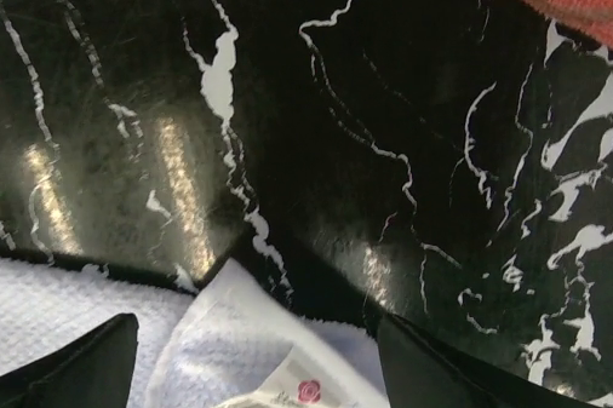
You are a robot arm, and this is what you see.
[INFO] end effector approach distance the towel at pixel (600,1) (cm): 4.4
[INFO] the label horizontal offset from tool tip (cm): right: 1.3
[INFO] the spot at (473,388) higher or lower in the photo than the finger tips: lower
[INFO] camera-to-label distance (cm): 16.9
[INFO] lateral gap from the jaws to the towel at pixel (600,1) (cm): right: 8.6
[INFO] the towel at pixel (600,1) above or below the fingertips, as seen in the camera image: above
